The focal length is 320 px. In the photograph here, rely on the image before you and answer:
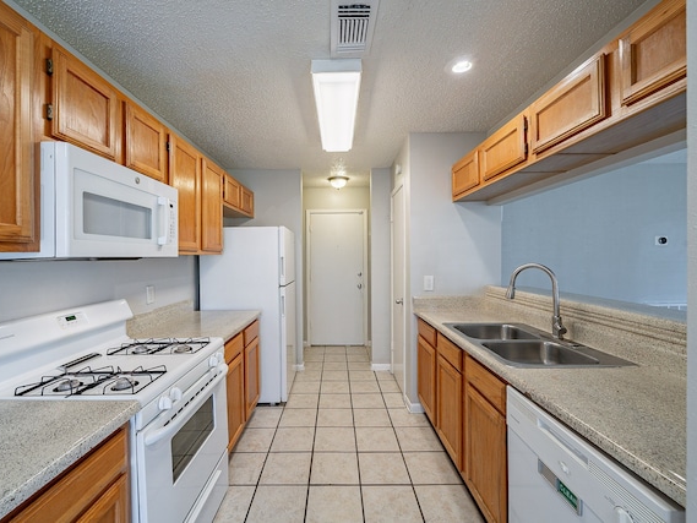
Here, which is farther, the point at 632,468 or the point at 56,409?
the point at 56,409

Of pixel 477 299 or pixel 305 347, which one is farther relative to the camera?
pixel 305 347

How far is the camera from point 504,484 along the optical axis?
4.47 feet

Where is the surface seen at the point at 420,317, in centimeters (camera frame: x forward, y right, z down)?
(265, 58, 46)

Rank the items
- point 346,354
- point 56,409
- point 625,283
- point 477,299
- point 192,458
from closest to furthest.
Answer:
point 56,409 → point 192,458 → point 477,299 → point 625,283 → point 346,354

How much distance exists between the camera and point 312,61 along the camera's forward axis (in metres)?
1.70

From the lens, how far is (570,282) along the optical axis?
131 inches

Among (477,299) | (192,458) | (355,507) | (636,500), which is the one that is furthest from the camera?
(477,299)

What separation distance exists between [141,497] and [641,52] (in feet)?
7.44

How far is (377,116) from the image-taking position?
245 centimetres

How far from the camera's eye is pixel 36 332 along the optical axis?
4.14 feet

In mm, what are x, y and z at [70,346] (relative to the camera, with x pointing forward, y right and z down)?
(1438, -1310, 398)

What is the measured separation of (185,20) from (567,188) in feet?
11.7

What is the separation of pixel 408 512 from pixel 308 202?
394 centimetres

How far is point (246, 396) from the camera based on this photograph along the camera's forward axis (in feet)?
7.98

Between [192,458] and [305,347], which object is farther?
[305,347]

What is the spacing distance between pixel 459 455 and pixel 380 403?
47.0 inches

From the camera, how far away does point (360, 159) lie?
11.5 feet

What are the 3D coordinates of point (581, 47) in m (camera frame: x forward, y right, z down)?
(1.68, 1.18, -1.09)

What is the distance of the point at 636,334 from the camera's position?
4.62 feet

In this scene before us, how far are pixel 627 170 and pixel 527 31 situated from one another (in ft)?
9.02

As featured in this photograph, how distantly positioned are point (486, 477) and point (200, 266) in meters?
2.58

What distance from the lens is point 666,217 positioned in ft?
11.1
